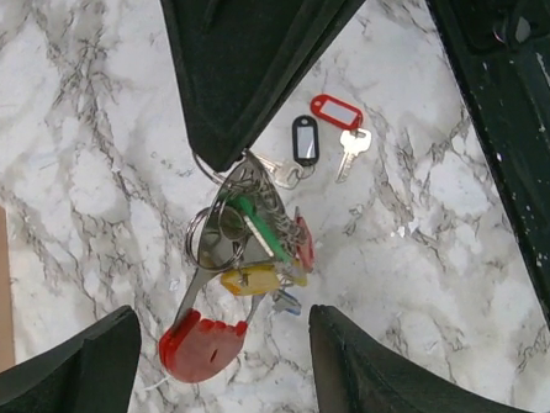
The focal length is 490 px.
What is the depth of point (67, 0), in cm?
48.9
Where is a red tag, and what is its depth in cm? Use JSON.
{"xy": [329, 109], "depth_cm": 42.0}
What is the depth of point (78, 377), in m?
0.094
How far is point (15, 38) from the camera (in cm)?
48.4
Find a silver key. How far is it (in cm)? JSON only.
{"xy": [357, 141], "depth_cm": 41.2}
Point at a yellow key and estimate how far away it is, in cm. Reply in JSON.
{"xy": [258, 279], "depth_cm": 18.2}
